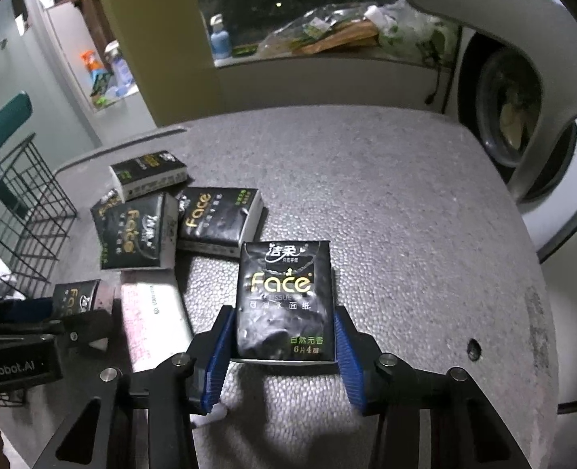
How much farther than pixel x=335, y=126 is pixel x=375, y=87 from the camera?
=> 43.5 centimeters
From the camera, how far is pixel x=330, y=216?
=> 17.2 centimeters
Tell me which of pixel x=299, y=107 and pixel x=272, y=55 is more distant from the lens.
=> pixel x=272, y=55
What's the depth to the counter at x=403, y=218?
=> 16.5 centimeters
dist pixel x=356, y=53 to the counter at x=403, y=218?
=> 71.1 centimeters
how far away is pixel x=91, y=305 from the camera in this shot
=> 11.8 centimeters
